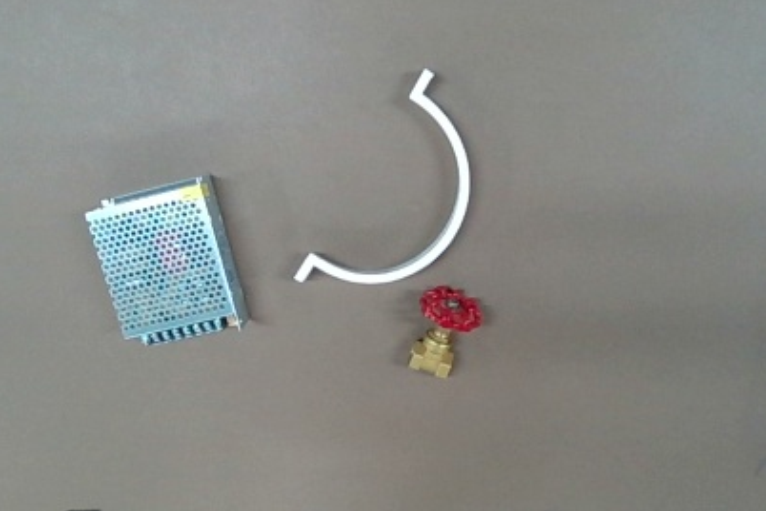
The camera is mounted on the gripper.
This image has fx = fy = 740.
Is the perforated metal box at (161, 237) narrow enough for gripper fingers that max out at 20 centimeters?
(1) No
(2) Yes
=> 2
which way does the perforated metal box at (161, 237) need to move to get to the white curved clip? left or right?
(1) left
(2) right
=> 2
